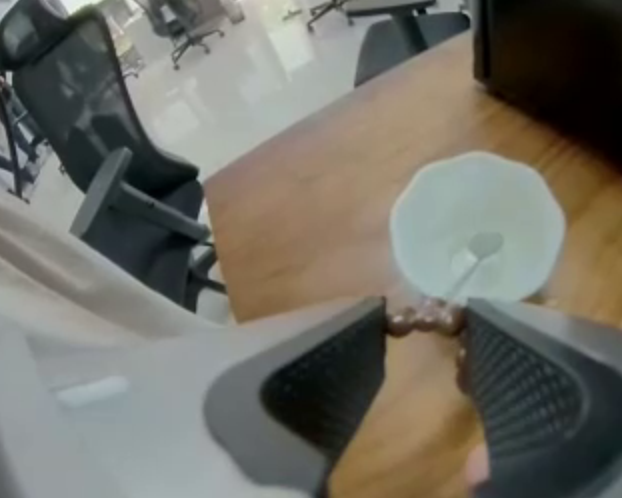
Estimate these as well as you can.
Query: i need the depth for pixel x=511, y=221
Answer in mm. Tell me briefly.
Result: 166 millimetres from the camera.
Query: white cup visible? (Y/N)
Result: Y
Query: Do you have the spoon in sight? (Y/N)
Result: Y
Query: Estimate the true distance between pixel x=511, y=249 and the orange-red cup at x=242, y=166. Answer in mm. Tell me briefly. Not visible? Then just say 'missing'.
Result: missing
